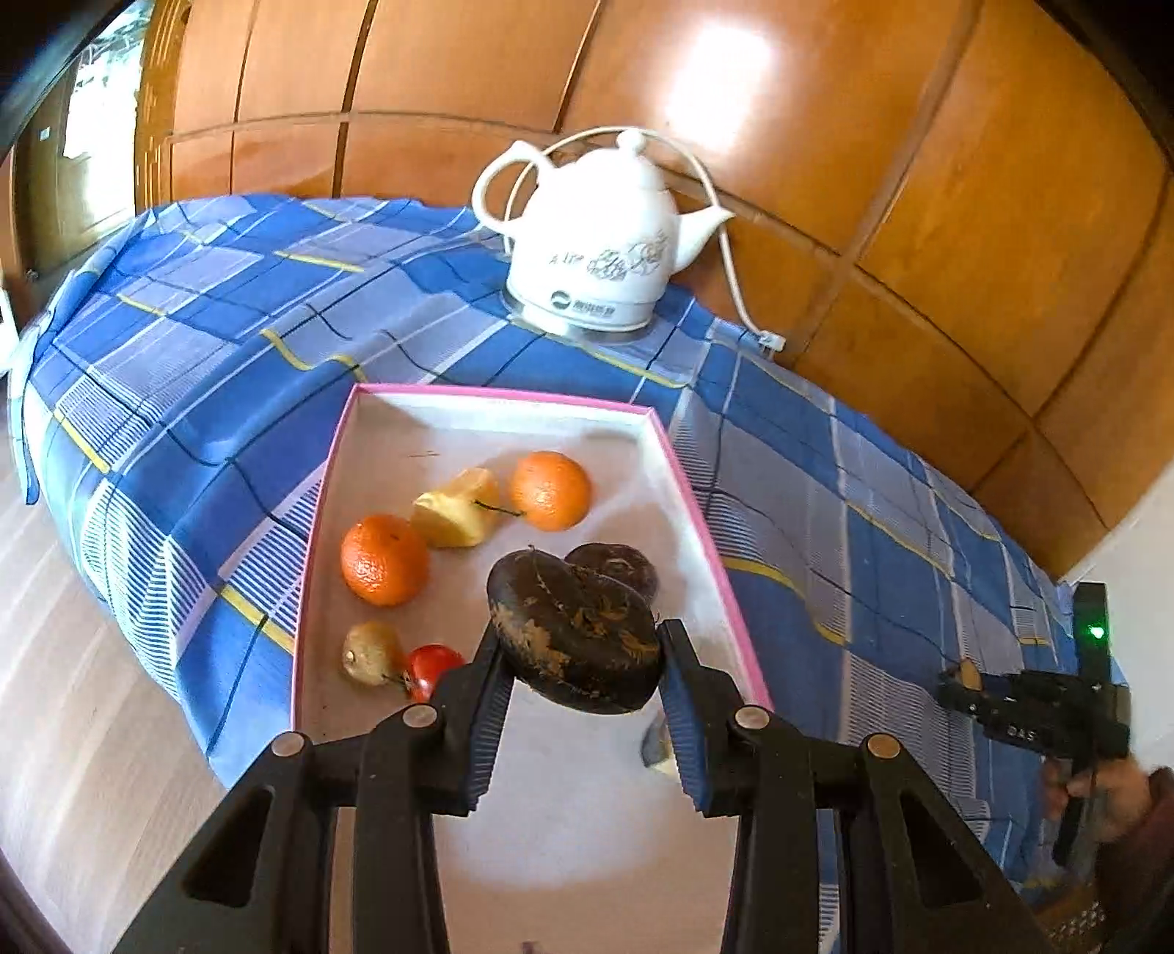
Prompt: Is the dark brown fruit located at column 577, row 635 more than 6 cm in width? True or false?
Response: False

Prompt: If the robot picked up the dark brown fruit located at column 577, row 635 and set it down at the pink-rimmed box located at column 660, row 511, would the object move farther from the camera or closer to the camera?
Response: Farther

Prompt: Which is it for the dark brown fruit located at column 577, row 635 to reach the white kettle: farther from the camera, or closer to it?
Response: Farther

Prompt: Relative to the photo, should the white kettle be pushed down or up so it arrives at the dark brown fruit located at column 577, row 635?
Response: Down

